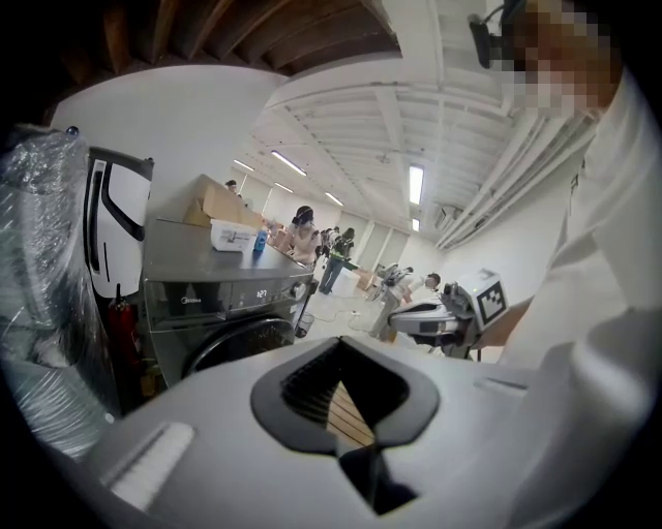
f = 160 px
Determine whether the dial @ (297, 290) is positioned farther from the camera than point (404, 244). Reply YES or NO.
NO

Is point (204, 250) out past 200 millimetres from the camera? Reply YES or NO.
YES

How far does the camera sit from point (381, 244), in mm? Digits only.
4692

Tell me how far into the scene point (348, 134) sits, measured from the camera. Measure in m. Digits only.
2.046

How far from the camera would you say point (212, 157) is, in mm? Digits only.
1098

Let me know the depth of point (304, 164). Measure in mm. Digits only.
3870

